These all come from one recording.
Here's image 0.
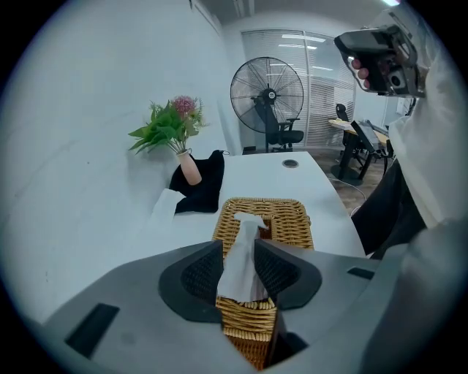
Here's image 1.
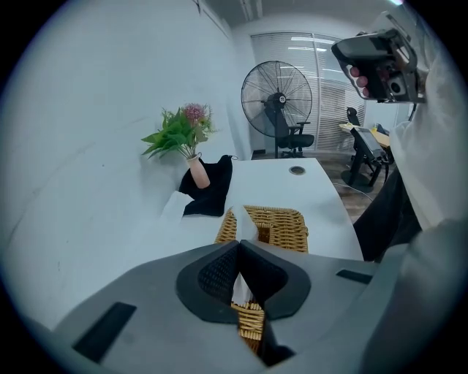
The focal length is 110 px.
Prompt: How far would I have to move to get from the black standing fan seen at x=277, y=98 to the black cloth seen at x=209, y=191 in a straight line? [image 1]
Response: ~1125 millimetres

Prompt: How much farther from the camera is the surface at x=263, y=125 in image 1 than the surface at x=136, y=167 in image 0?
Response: 771 millimetres

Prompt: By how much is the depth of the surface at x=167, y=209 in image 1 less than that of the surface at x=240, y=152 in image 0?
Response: 1695 millimetres

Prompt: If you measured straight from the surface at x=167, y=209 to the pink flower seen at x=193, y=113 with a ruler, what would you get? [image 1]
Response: ~336 millimetres

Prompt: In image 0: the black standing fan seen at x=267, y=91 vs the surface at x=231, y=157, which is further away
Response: the black standing fan seen at x=267, y=91

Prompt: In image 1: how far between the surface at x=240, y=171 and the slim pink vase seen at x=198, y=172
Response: ~177 millimetres

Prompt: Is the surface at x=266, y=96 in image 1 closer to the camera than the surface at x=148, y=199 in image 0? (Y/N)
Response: N

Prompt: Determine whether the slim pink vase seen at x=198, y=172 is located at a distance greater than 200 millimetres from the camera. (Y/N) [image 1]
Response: Y

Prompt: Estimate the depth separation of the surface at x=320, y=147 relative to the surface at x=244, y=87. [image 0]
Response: ~1148 millimetres

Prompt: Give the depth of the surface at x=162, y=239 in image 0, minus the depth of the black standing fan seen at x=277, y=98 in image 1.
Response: -633 millimetres

